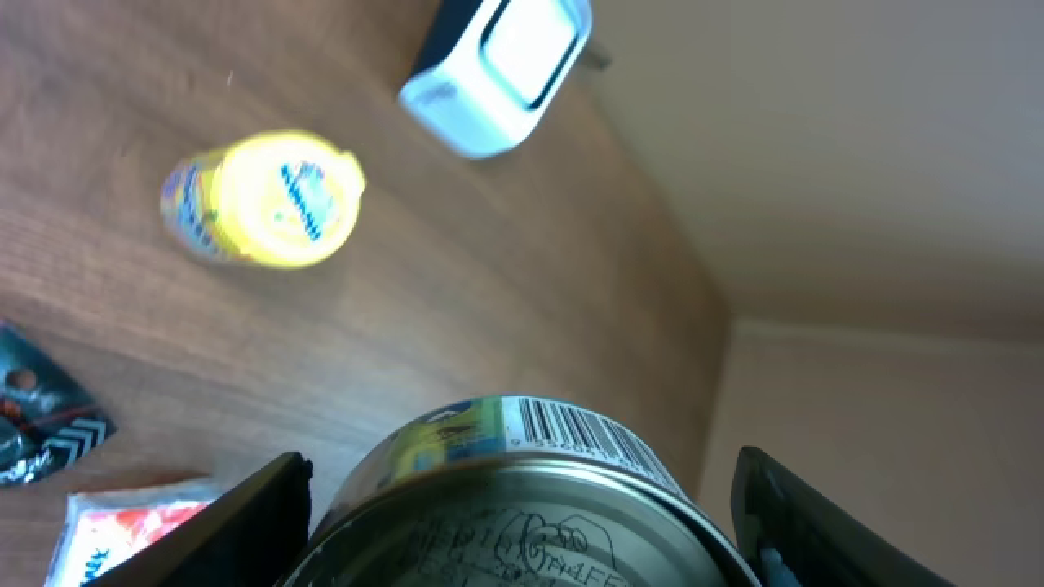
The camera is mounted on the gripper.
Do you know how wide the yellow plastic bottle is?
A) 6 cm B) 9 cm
A
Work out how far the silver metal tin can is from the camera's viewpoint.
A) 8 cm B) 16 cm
A
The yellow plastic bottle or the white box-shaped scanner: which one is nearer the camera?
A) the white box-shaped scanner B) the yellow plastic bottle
B
